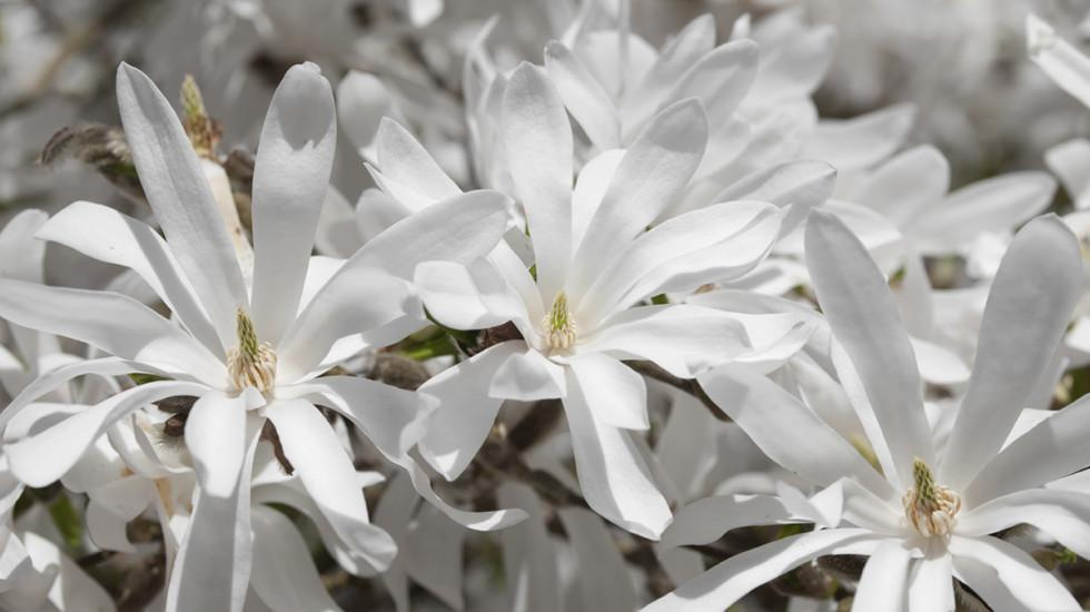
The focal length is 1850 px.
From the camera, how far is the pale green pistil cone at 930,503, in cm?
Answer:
roughly 32.9 cm
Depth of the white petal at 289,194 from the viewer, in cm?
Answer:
roughly 33.4 cm
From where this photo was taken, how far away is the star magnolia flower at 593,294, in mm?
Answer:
roughly 347 mm
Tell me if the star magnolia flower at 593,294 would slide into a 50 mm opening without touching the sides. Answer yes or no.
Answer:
no
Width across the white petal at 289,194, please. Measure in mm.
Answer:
roughly 13 mm
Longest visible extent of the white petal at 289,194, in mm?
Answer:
roughly 51 mm
